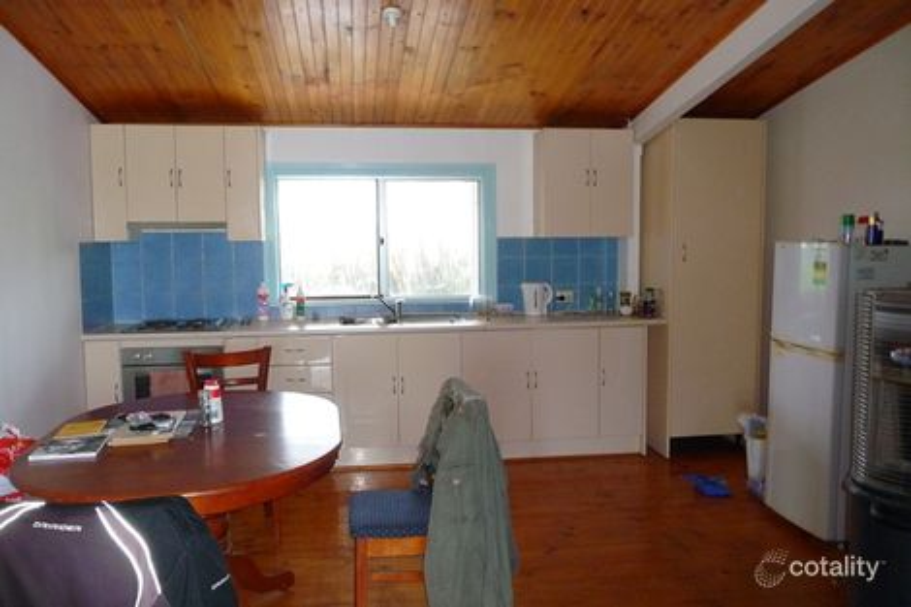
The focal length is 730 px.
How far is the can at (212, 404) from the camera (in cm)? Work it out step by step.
Edges: (211, 378), (214, 425)
True span ≈ 18.2 cm
Span in the image = √((214 - 211)² + (425 - 378)²) = 47 px
Depth = focal length · true span / span in the image = 730 · 18.2 / 47 = 282.7 cm
